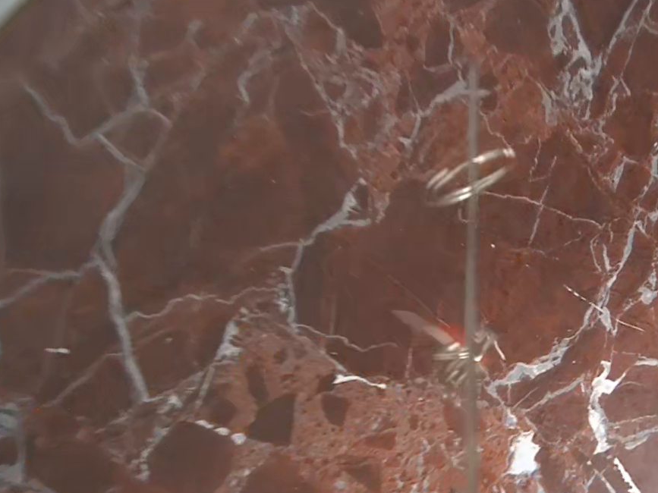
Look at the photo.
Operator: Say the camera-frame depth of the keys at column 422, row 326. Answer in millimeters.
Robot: 258mm.
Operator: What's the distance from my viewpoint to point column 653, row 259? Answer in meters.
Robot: 0.222m.
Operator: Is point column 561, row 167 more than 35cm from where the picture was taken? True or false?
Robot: False.
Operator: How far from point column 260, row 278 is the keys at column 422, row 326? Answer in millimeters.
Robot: 90mm.
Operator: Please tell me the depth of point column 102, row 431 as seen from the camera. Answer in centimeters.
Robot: 31.1cm.
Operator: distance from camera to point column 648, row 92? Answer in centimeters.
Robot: 23.6cm.
